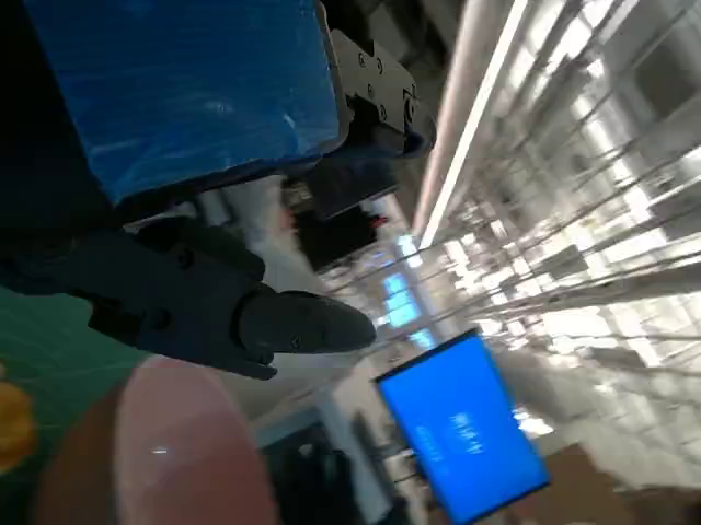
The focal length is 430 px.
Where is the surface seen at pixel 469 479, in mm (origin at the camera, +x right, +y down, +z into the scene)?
(341, 610, 1212)

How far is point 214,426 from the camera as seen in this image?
1.238 feet

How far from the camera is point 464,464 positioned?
3.992 feet

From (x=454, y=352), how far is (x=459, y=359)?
25mm

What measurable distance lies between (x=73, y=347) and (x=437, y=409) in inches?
41.48

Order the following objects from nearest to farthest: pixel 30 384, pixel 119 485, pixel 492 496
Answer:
1. pixel 119 485
2. pixel 30 384
3. pixel 492 496

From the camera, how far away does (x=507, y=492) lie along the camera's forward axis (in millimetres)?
1200

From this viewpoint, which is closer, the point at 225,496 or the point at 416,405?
the point at 225,496

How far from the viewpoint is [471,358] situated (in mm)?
1241

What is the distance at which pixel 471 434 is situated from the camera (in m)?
1.227

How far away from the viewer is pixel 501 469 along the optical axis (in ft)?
3.982

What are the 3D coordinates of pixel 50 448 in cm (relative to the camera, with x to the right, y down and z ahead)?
(-20.5, 12.7, 29.2)

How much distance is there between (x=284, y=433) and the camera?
3.517 ft

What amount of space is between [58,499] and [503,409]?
1212 mm

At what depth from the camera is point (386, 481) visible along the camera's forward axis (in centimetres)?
119.6

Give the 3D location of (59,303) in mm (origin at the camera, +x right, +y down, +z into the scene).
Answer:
(-252, 33, 371)

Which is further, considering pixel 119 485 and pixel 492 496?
pixel 492 496

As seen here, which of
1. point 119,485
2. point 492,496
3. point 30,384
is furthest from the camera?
point 492,496

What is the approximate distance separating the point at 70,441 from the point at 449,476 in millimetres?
1178

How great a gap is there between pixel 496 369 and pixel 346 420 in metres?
0.472

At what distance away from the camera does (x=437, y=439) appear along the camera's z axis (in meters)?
1.224

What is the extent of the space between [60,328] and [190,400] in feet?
0.412

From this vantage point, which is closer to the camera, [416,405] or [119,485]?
[119,485]
